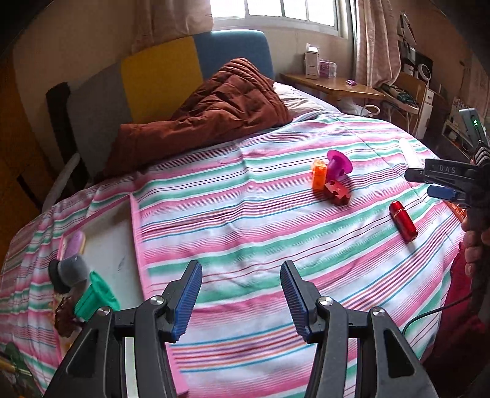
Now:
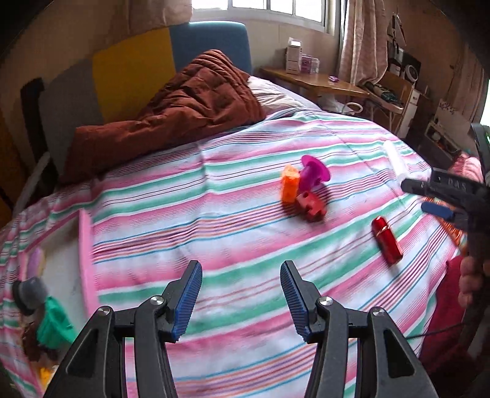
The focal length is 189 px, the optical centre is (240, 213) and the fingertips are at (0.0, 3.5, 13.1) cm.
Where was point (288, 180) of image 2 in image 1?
[317, 170]
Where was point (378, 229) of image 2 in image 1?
[395, 211]
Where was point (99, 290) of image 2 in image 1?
[149, 263]
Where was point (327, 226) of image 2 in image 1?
[352, 209]
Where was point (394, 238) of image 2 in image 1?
[410, 219]
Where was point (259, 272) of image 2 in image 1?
[297, 243]
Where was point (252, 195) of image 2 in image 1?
[287, 184]
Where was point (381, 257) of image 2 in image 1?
[399, 235]
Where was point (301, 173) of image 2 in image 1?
[328, 165]
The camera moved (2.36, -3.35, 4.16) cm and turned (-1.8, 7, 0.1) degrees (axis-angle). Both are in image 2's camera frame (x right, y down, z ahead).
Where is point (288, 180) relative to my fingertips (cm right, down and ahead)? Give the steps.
In image 1: (317, 170)
Lens distortion: too large to triangulate
Estimated depth ≈ 24.4 cm
Right of the camera ≈ 6.3 cm
Down from the camera ≈ -4.4 cm
Offset = (right, down, depth) − fingertips = (6.3, -4.4, 24.4) − (0.0, 3.5, 13.1) = (6.3, -7.9, 11.3) cm
Would closing now pinch that exact spot? no
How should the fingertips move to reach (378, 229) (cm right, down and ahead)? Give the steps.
In image 1: (395, 211)
Lens distortion: too large to triangulate
Estimated depth ≈ 21.2 cm
Right of the camera ≈ 19.3 cm
Down from the camera ≈ 2.2 cm
Offset = (right, down, depth) − fingertips = (19.3, 2.2, 21.2) − (0.0, 3.5, 13.1) = (19.3, -1.3, 8.1) cm
Would closing now pinch that exact spot? no
